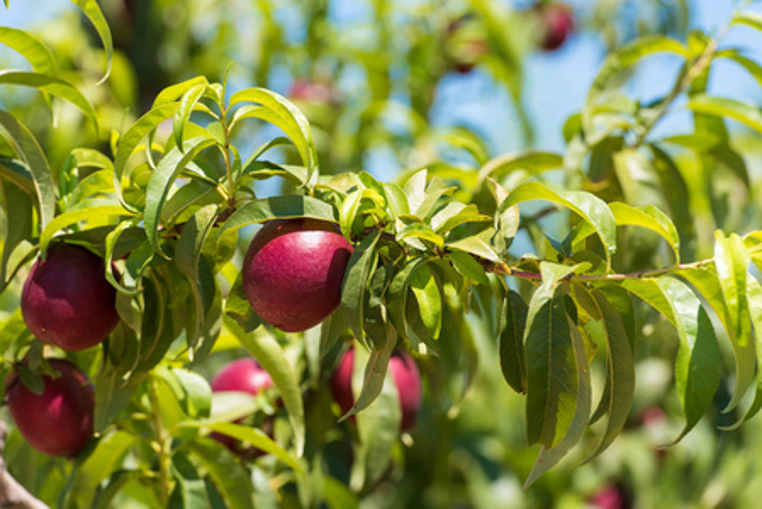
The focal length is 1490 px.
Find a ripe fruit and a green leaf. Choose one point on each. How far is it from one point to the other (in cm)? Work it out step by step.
Ripe fruit: at (296, 272), depth ≈ 83.5 cm
Green leaf: at (549, 362), depth ≈ 81.8 cm
Difference across the image ≈ 14.8 cm
Depth difference = 83.5 - 81.8 = 1.7 cm
Total distance = sqrt(difference across the image^2 + depth difference^2) = sqrt(14.8^2 + 1.7^2) = 14.9 cm
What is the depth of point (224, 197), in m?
0.880
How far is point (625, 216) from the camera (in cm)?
85.6
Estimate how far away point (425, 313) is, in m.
0.838
